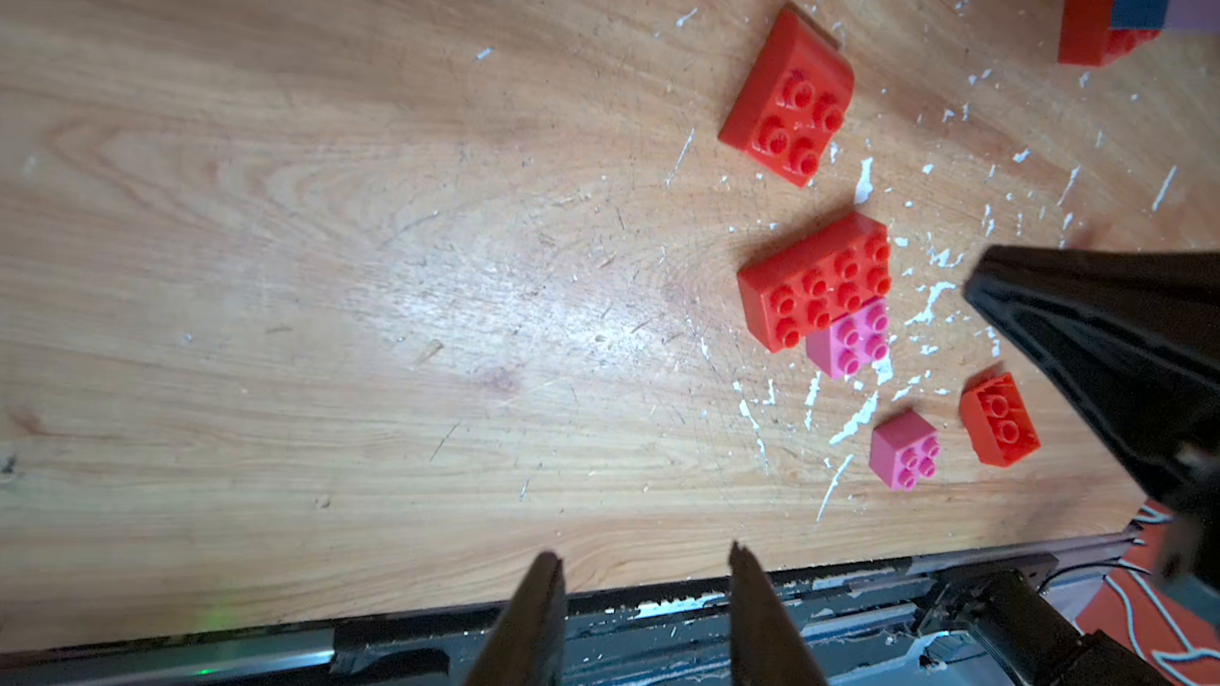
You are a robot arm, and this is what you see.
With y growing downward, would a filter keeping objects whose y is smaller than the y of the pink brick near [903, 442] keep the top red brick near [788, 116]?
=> yes
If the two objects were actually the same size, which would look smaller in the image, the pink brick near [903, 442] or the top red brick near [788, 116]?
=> the pink brick
